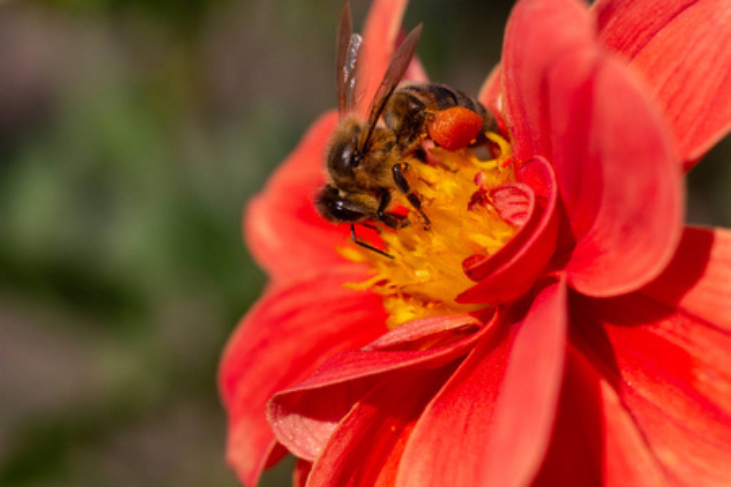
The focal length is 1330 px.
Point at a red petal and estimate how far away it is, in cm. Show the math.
Location: (613, 179)
Opposite edges: (592, 56), (632, 289)
Size in the image = √((632 - 592)² + (289 - 56)²) = 236 px
Actual size ≈ 1.5 cm
Distance = focal length × actual size / size in the image = 1330 × 1.5 / 236 = 8.5 cm
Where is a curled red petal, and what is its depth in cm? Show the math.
Location: (354, 382)
Opposite edges: (273, 429), (473, 318)
Size in the image = √((473 - 273)² + (429 - 318)²) = 229 px
Actual size ≈ 1.6 cm
Distance = focal length × actual size / size in the image = 1330 × 1.6 / 229 = 9.3 cm
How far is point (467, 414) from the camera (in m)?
0.088
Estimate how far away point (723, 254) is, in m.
0.087
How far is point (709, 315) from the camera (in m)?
0.086
